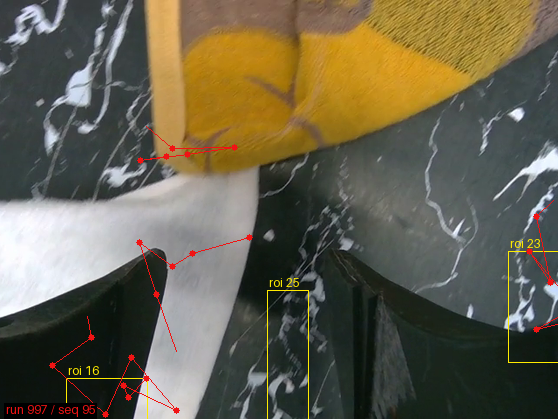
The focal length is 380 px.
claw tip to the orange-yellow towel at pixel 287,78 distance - 0.080 m
